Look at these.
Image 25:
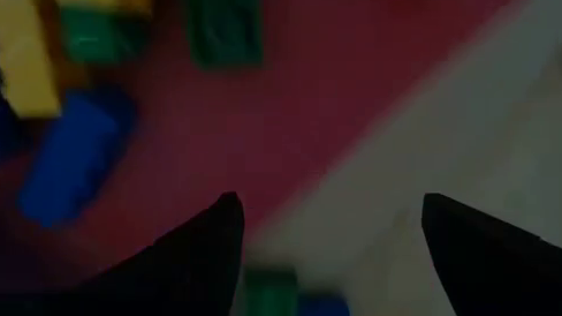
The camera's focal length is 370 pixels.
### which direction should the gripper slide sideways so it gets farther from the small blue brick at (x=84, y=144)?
right

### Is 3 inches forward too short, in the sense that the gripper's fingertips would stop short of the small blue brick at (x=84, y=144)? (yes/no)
No

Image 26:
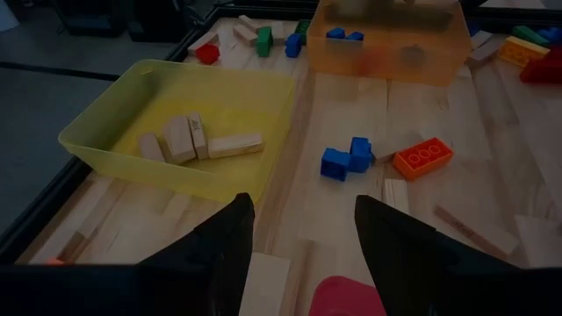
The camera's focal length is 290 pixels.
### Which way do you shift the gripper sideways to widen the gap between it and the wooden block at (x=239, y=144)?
right

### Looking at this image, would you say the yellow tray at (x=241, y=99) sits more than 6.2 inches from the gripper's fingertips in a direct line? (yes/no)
Yes

